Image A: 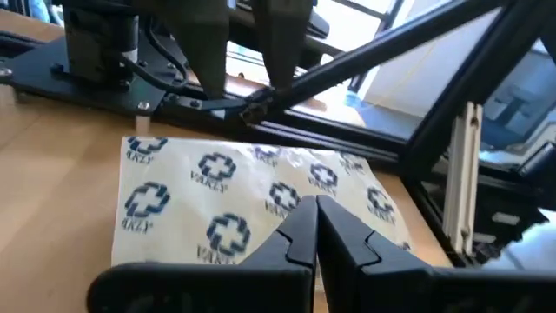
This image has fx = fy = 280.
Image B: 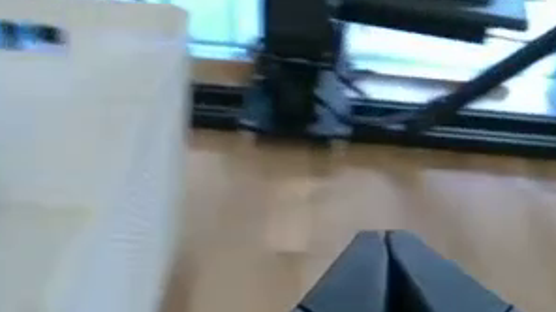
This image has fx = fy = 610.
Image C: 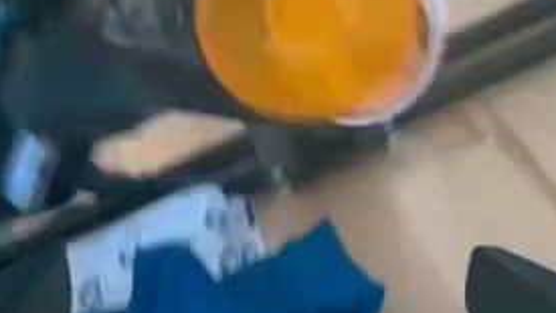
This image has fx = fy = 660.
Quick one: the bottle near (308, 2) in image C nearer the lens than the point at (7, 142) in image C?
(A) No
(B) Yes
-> (B)
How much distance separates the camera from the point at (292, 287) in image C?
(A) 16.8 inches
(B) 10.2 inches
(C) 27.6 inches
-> (A)
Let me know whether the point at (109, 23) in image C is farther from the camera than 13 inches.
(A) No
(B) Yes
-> (A)
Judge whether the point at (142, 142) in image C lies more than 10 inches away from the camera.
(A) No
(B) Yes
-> (B)
